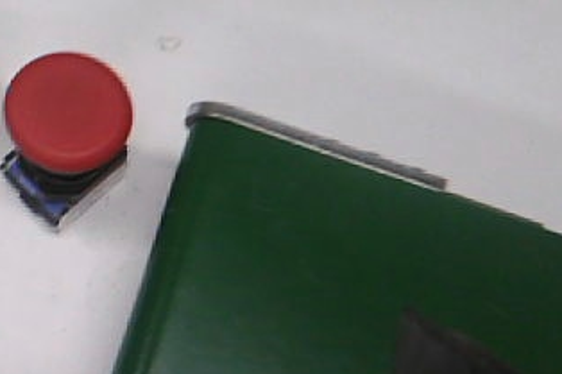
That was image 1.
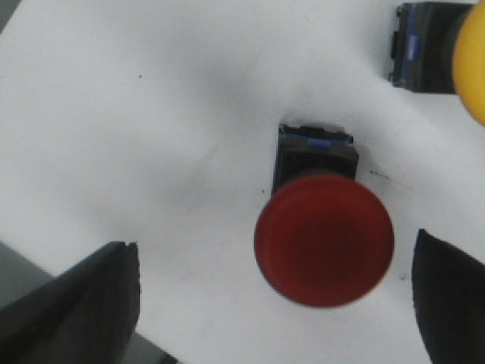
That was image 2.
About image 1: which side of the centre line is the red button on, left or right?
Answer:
left
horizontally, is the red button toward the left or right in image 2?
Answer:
right
